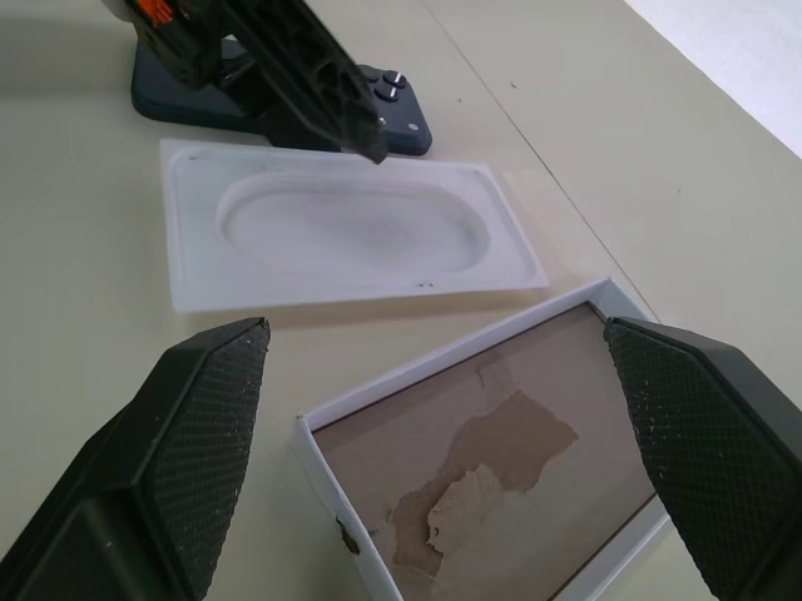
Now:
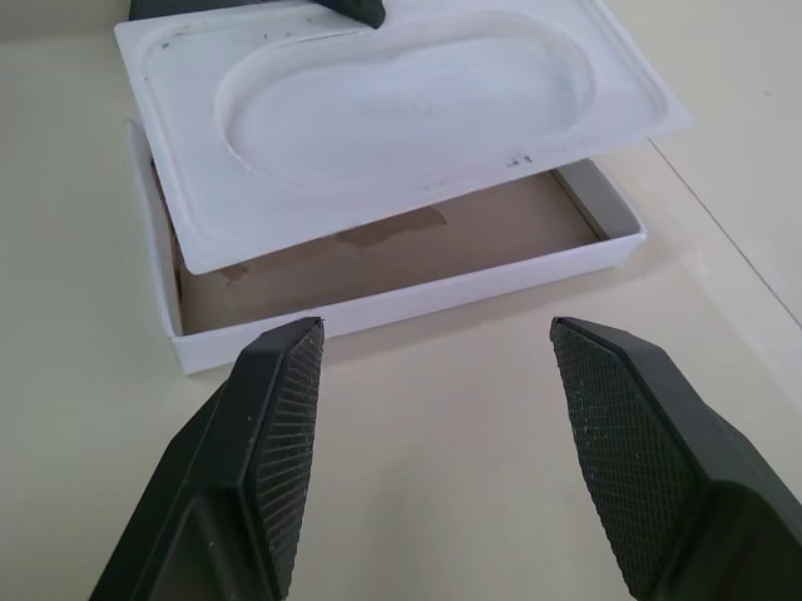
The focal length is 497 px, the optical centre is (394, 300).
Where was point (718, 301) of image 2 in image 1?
hidden
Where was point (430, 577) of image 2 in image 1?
out of view
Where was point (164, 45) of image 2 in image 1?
moved
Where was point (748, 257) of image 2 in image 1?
hidden
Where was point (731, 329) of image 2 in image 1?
hidden
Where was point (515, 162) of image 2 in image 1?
moved
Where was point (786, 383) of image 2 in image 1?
hidden
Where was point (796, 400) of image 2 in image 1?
hidden
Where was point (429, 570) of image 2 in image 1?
out of view
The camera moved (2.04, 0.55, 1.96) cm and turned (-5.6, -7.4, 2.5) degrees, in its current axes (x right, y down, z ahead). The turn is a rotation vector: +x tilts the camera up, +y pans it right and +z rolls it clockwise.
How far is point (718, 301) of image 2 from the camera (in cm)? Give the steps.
In image 1: hidden, so can't triangulate
Depth ≈ 21.2 cm
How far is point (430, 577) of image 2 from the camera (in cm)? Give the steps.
In image 1: out of view, so can't triangulate
Depth ≈ 11.1 cm
